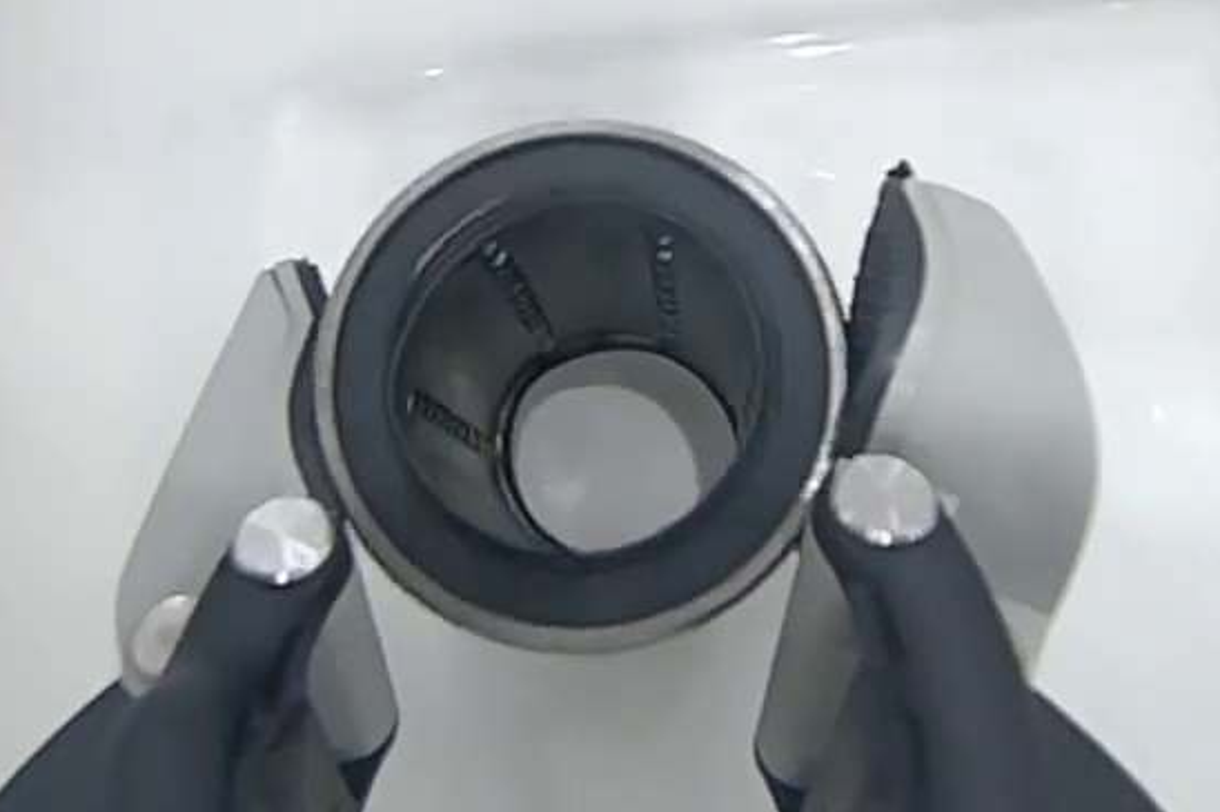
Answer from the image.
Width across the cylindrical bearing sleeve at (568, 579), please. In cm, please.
5.1 cm
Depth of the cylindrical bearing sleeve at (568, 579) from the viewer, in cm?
9.9 cm
